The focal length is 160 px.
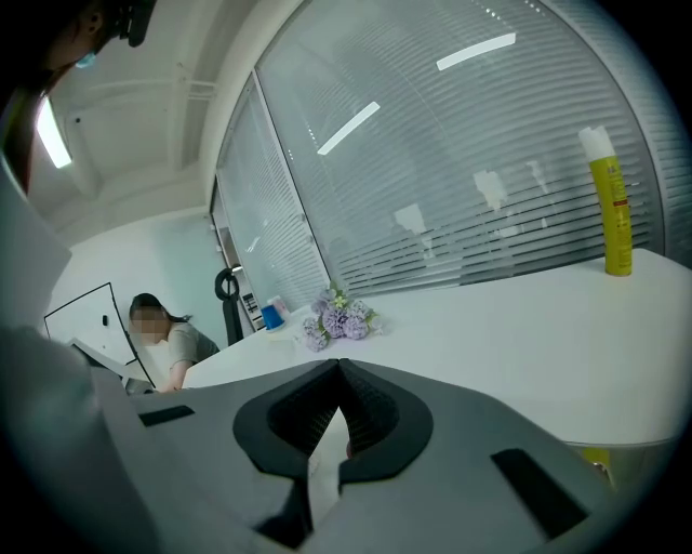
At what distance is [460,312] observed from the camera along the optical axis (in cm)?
25.0

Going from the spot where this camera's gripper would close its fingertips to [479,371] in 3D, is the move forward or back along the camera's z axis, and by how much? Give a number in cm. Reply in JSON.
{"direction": "forward", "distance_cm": 2.3}

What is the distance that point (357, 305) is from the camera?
1.023 ft

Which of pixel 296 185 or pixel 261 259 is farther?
pixel 261 259

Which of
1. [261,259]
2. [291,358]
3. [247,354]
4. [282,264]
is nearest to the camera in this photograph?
[291,358]

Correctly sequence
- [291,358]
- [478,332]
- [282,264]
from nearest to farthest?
[478,332], [291,358], [282,264]

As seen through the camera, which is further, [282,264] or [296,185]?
[282,264]

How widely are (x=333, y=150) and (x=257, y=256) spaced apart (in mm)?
899

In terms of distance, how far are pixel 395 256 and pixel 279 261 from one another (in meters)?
0.674

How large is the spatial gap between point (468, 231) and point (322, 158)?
50.8 centimetres

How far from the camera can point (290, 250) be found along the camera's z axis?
2.573 feet

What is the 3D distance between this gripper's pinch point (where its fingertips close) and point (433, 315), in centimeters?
24.6

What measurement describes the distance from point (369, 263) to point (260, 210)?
763mm

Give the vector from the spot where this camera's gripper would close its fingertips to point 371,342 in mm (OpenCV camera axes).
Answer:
(54, 65, 175)

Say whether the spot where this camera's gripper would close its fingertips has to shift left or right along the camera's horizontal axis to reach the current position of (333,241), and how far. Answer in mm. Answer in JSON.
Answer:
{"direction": "left", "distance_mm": 37}

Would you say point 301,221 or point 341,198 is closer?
point 341,198

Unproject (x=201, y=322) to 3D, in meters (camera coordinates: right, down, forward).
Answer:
(-1.841, 0.590, 1.661)

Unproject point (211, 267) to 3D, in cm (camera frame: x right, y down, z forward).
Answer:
(-180.4, -12.3, 184.5)

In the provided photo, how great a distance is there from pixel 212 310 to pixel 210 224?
1.191 m

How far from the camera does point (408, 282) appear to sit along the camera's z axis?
1.518 feet

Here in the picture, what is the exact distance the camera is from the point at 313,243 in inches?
25.65

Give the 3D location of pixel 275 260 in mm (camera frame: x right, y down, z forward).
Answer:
(-414, -99, 920)

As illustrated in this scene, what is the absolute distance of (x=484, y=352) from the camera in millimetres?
148

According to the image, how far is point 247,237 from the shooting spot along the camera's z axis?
3.665 feet

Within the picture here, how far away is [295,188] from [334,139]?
0.260 metres

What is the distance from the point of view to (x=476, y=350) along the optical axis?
0.519ft

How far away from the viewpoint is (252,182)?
844 millimetres
